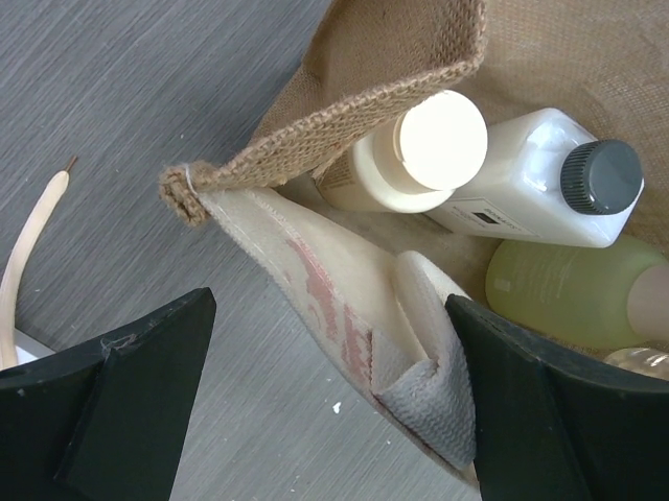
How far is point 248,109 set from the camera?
318mm

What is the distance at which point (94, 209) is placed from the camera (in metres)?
0.301

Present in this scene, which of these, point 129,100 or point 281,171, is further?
point 129,100

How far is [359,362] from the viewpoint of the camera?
0.357 feet

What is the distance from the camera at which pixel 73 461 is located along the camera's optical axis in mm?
69

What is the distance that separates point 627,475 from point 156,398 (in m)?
0.098

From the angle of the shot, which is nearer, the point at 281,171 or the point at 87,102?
the point at 281,171

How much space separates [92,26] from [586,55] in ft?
1.035

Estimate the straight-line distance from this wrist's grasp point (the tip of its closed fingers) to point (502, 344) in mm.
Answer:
65

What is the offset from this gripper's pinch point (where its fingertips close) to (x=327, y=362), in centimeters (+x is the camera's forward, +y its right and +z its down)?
(20.5, -0.4, 7.9)

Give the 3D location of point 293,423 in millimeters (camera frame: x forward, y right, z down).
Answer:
(353, -36, 148)

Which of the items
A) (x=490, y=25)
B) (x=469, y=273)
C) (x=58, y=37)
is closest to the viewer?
(x=490, y=25)

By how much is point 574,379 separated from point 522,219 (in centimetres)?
17.7

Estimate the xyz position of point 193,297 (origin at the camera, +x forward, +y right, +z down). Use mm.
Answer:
(132, -45, 15)

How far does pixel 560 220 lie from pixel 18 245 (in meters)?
0.350

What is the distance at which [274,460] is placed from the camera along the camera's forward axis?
1.158 feet

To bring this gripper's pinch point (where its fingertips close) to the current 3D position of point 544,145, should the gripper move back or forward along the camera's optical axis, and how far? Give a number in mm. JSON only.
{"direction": "forward", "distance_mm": 48}

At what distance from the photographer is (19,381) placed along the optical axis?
0.063 metres

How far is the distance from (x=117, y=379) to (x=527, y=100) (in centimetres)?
25.7

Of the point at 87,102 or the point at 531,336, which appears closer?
the point at 531,336

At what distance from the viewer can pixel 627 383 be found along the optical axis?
7.0 centimetres

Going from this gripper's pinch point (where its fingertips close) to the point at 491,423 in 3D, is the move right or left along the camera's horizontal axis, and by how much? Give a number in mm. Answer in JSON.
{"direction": "right", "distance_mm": 44}

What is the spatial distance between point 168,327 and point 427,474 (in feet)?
1.202

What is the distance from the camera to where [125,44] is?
294 mm

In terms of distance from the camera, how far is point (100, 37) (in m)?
0.290

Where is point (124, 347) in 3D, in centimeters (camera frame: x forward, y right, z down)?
(8.9, -4.6, 2.1)

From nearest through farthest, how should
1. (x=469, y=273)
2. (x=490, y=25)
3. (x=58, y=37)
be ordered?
(x=490, y=25) < (x=58, y=37) < (x=469, y=273)
